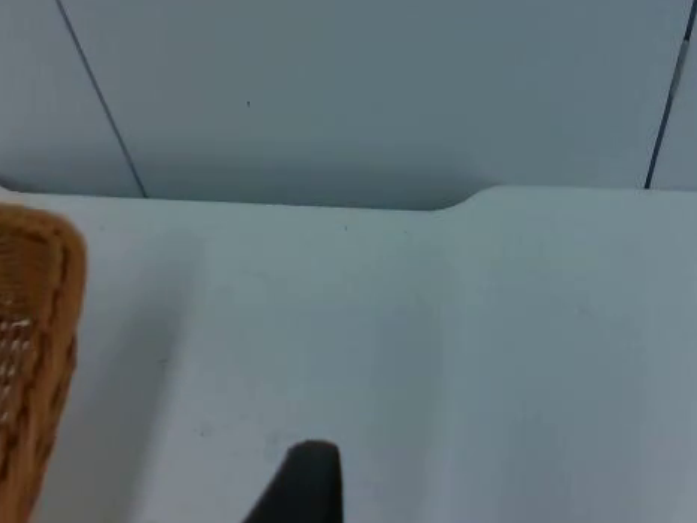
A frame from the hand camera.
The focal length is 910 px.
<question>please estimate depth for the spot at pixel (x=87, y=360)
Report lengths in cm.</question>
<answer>about 64.3 cm</answer>
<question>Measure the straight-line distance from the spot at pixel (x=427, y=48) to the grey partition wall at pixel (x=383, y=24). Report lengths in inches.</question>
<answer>about 1.3 in</answer>
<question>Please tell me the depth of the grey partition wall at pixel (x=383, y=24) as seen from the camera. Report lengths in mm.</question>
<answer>about 582 mm</answer>
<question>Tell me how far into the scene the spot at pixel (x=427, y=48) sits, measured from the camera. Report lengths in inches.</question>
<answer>about 23.4 in</answer>
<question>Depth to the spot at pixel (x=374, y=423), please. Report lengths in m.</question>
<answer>about 0.590 m</answer>
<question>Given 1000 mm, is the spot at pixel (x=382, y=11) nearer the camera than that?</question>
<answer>yes</answer>
